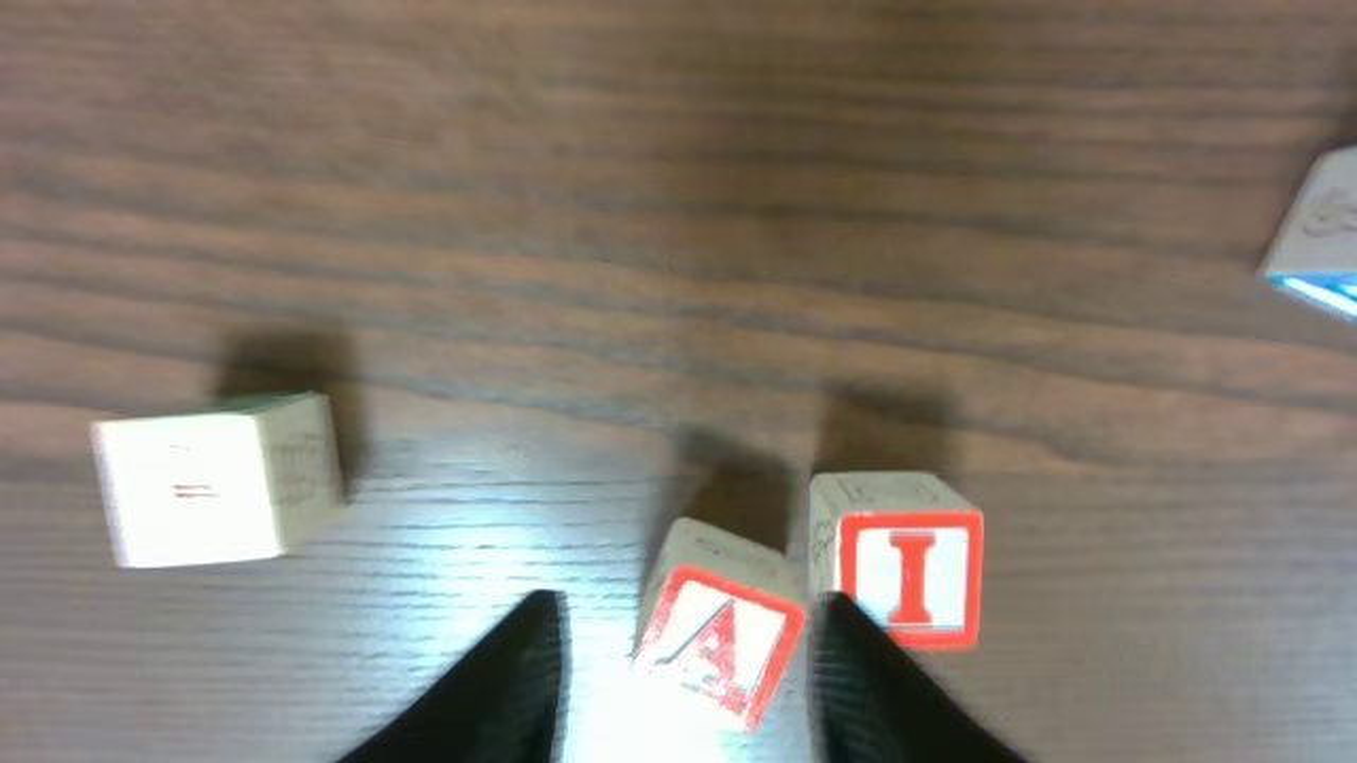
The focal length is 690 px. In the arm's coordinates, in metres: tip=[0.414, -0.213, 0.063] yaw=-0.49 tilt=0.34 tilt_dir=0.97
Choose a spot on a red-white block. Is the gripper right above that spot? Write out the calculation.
Red-white block: pixel (724, 611)
Where the gripper would land: (668, 486)
Gap right in the picture ≈ 0.010 m
Gap up in the picture ≈ -0.017 m
Picture right, in the arm's axes = (cos(yaw), sin(yaw)) = (cos(-0.49), sin(-0.49)) = (0.882, -0.471)
Picture up, in the arm's axes = (-sin(yaw), cos(yaw)) = (0.471, 0.882)
Move = gap right × picture right + gap up × picture up = 0.010 × (0.882, -0.471) + (-0.017) × (0.471, 0.882) = (0.001, -0.020) m
New position = tip + move = (0.414, -0.213) + (0.001, -0.020) = (0.415, -0.233) m
Distance to move = √(0.001² + (-0.020)²) = 0.02002 m
Lined up (within 0.02 m)? 0.02002 ≥ 0.02, so no
